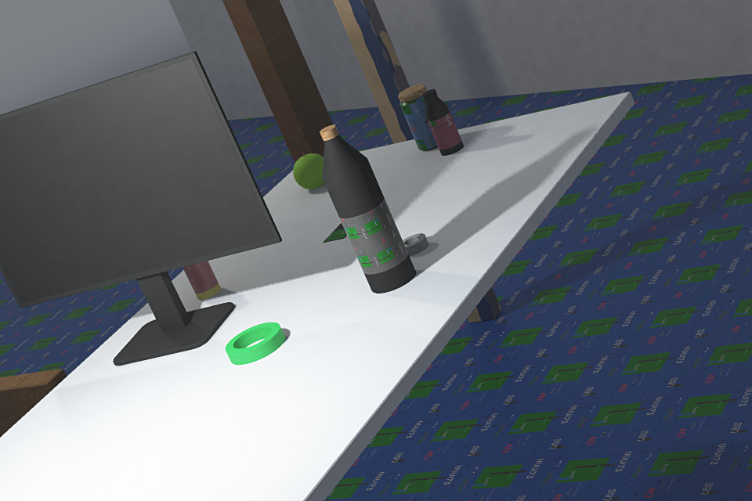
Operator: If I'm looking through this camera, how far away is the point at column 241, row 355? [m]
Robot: Depth: 2.83 m.
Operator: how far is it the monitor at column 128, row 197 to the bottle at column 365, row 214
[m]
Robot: Around 0.48 m.
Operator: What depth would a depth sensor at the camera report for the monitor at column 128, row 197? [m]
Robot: Looks like 3.00 m.
